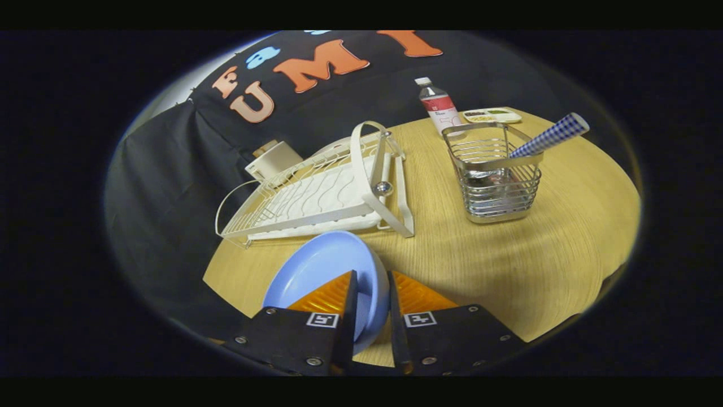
Query: Please report the distance between the lens and the point at (x=310, y=269).
Options: 0.349 m | 0.225 m | 0.541 m
Result: 0.225 m
Query: If I'm looking through this camera, how far away is the point at (x=336, y=282)?
Options: 0.077 m | 0.029 m | 0.047 m | 0.127 m
Result: 0.127 m
Query: From where the camera sits, does the point at (x=425, y=130) lie nearer than the point at (x=368, y=229)?
Options: No | Yes
Result: No
